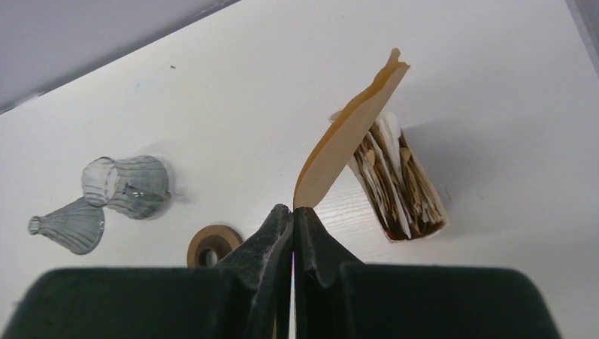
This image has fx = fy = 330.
| the point at (217, 246) depth estimate | 48.2 cm |
| the point at (34, 253) depth value | 64.6 cm |
| the point at (80, 219) distance to camera | 58.9 cm |
| farther of the point at (519, 71) and the point at (258, 168) | the point at (258, 168) |
| distance camera to the point at (339, 84) | 47.0 cm |
| the point at (470, 8) distance from lens | 42.2 cm |
